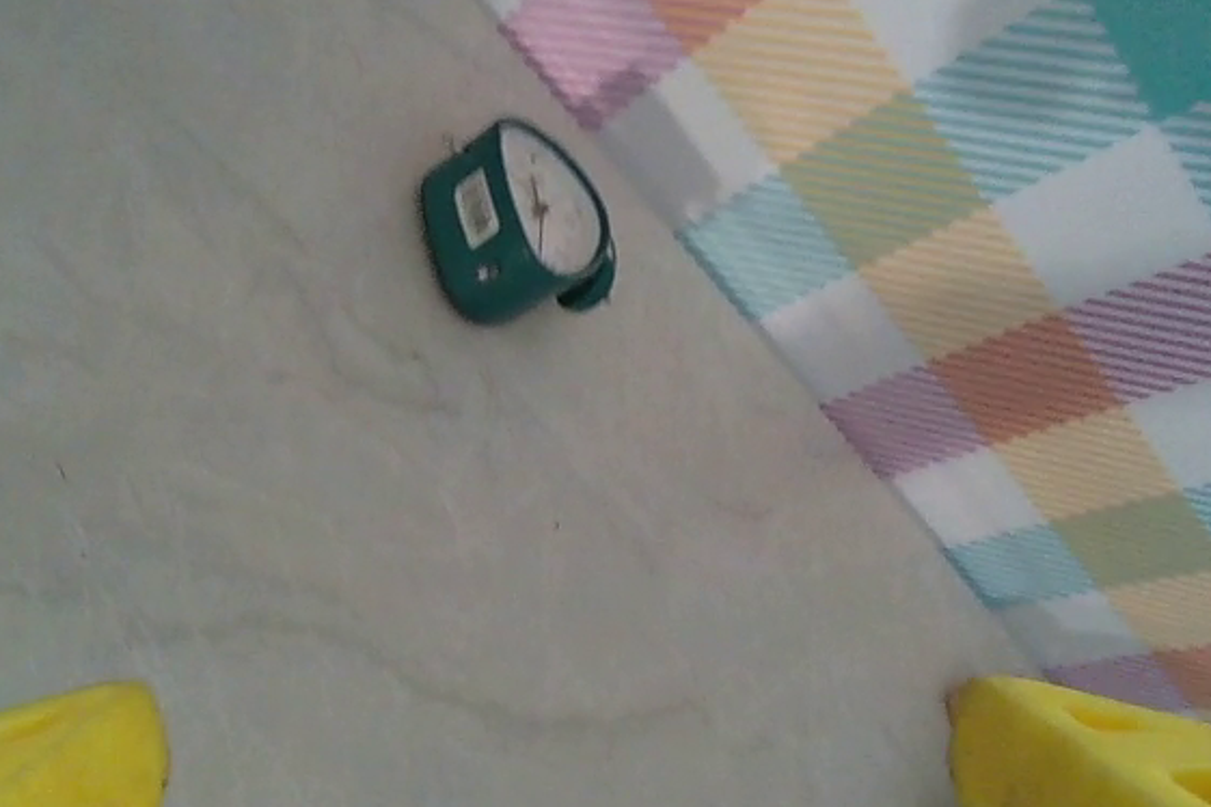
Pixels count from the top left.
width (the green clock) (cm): 9
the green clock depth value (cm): 38
